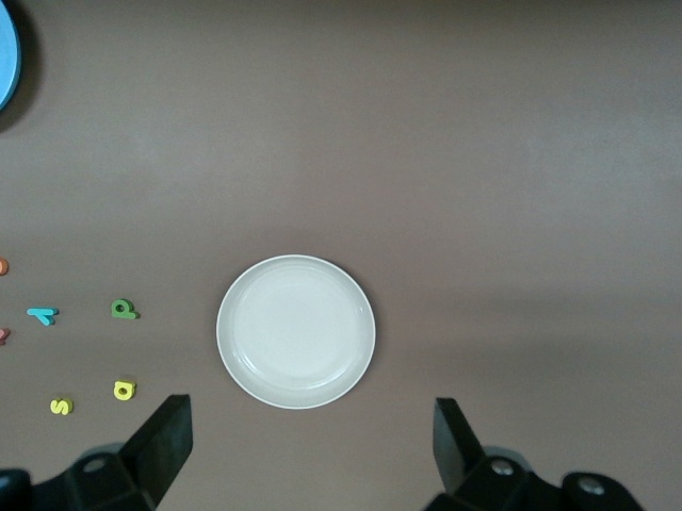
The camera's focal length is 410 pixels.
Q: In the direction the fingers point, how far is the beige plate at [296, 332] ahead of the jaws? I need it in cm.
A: Roughly 36.3 cm.
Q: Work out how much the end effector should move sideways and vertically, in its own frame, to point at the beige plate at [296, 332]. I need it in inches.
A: It's 1.8 in left and 3.2 in down.
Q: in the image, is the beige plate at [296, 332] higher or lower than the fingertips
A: In the image, the beige plate at [296, 332] appears higher than the fingertips.
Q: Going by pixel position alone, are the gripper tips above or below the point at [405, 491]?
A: In the frame, the gripper tips are above the point at [405, 491].
